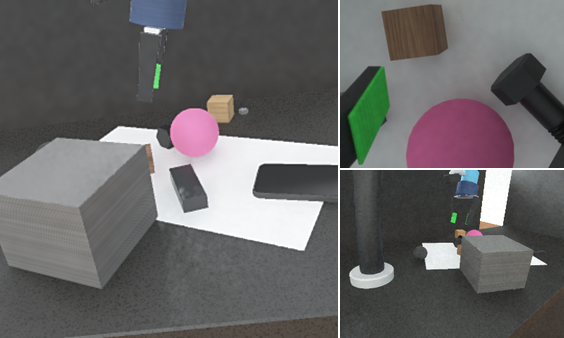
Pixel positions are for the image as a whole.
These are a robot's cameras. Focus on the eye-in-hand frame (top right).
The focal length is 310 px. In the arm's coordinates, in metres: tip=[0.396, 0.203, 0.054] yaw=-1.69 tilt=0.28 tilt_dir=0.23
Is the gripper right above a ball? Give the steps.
Ball: at (460, 137)
Spot straight below the gripper: (492, 53)
Error right in the picture ~ -0.014 m
Error up in the picture ~ -0.036 m
Picture right, in the arm's axes = (cos(yaw), sin(yaw)) = (cos(-1.69), sin(-1.69)) = (-0.119, -0.993)
Picture up, in the arm's axes = (-sin(yaw), cos(yaw)) = (0.993, -0.119)
Move = error right * picture right + error up * picture up = -0.014 * (-0.119, -0.993) + (-0.036) * (0.993, -0.119) = (-0.034, 0.018) m
Target = tip + move = (0.396, 0.203) + (-0.034, 0.018) = (0.362, 0.221) m
Length of the move = sqrt((-0.034)**2 + 0.018**2) = 0.038 m
Lined up (within 0.02 m)? 0.038 >= 0.02, so no
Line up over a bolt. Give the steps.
Bolt: at (542, 106)
Spot straight below the gripper: (492, 53)
Error right in the picture ~ 0.033 m
Error up in the picture ~ -0.028 m
Picture right, in the arm's axes = (cos(yaw), sin(yaw)) = (cos(-1.69), sin(-1.69)) = (-0.119, -0.993)
Picture up, in the arm's axes = (-sin(yaw), cos(yaw)) = (0.993, -0.119)
Move = error right * picture right + error up * picture up = 0.033 * (-0.119, -0.993) + (-0.028) * (0.993, -0.119) = (-0.032, -0.029) m
Target = tip + move = (0.396, 0.203) + (-0.032, -0.029) = (0.364, 0.174) m
Length of the move = sqrt((-0.032)**2 + (-0.029)**2) = 0.043 m
Lined up to begin with (within 0.02 m)? 0.043 >= 0.02, so no
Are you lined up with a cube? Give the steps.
Cube: at (415, 32)
Spot straight below the gripper: (492, 53)
Error right in the picture ~ -0.045 m
Error up in the picture ~ 0.018 m
Picture right, in the arm's axes = (cos(yaw), sin(yaw)) = (cos(-1.69), sin(-1.69)) = (-0.119, -0.993)
Picture up, in the arm's axes = (-sin(yaw), cos(yaw)) = (0.993, -0.119)
Move = error right * picture right + error up * picture up = -0.045 * (-0.119, -0.993) + 0.018 * (0.993, -0.119) = (0.023, 0.043) m
Target = tip + move = (0.396, 0.203) + (0.023, 0.043) = (0.419, 0.246) m
Length of the move = sqrt(0.023**2 + 0.043**2) = 0.049 m
Lined up (within 0.02 m)? 0.049 >= 0.02, so no
